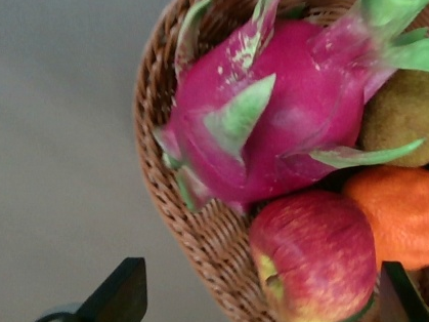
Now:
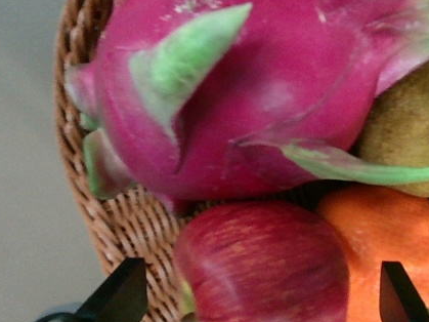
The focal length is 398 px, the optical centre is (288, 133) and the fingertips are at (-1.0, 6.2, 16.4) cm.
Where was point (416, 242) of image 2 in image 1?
[415, 200]
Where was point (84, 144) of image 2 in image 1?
[176, 177]
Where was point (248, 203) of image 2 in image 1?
[293, 195]
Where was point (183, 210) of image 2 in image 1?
[250, 210]
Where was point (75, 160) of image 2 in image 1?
[160, 193]
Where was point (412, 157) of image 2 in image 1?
[399, 141]
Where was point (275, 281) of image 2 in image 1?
[323, 238]
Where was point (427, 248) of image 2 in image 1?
[424, 202]
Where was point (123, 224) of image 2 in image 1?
[202, 233]
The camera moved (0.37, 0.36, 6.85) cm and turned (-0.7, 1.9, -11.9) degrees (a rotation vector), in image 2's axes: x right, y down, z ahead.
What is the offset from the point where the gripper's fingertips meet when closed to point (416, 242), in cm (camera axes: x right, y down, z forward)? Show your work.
In image 1: (415, 200)
Lens distortion: small
With the camera's turn undone = (415, 200) rotated by (0.7, -1.9, 11.9) degrees = (385, 218)
Disparity in x = 385 - 416 = -31 px
Pixels from centre = 385 - 288 = 97 px
Depth = (focal length * move right - pixels from centre * move ahead) / disparity = (398 * 0.37 - 97 * 6.85) / (-31) = (147.26 - 664.45) / (-31) = -517.19 / (-31) = 16.7 cm
Right of the camera = (x - centre x) * depth / focal length = (416 - 288) * 16.7 / 398 = 5.4 cm
Down from the camera = (y - centre y) * depth / focal length = (242 - 133) * 16.7 / 398 = 4.6 cm
Offset = (right, down, depth) - fingertips = (5.4, 4.6, 16.7) - (-1.0, 6.2, 16.4) = (6.4, -1.6, 0.3) cm
Would the fingertips close on that exact spot? no
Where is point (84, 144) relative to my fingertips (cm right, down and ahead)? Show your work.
In image 1: (176, 177)
Lens distortion: small
With the camera's turn undone = (176, 177) rotated by (0.7, -1.9, 11.9) degrees = (156, 147)
Disparity in x = 156 - 84 = 72 px
Pixels from centre = 156 - 288 = -132 px
Depth = (focal length * move right - pixels from centre * move ahead) / disparity = (398 * 0.37 - (-132) * 6.85) / 72 = (147.26 - (-904.2)) / 72 = 1051.46 / 72 = 14.6 cm
Right of the camera = (x - centre x) * depth / focal length = (84 - 288) * 14.6 / 398 = -7.5 cm
Down from the camera = (y - centre y) * depth / focal length = (144 - 133) * 14.6 / 398 = 0.4 cm
Offset = (right, down, depth) - fingertips = (-7.5, 0.4, 14.6) - (-1.0, 6.2, 16.4) = (-6.5, -5.8, -1.8) cm
Would the fingertips close on that exact spot? no
